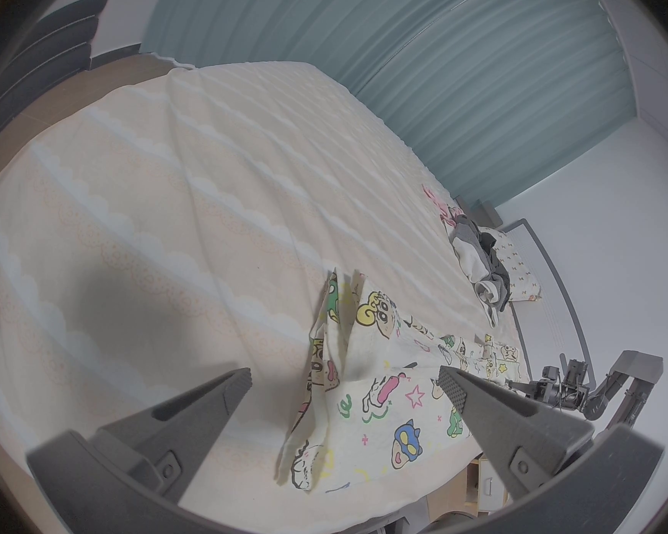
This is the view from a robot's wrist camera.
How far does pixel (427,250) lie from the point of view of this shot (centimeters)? ~41.1 centimeters
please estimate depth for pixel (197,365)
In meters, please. ~0.095 meters
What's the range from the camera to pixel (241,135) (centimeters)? ~21.4 centimeters
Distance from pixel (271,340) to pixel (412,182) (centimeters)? ~68.3 centimeters
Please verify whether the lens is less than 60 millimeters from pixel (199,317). No
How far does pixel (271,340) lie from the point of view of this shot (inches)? ~5.2 inches
